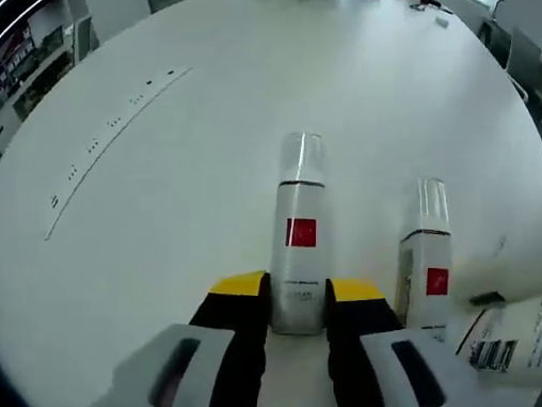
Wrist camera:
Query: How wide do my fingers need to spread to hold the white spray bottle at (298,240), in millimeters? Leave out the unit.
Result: 27
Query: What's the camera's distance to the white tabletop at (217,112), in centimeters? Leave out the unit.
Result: 20.8
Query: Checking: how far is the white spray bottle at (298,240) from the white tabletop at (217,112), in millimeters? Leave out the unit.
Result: 158
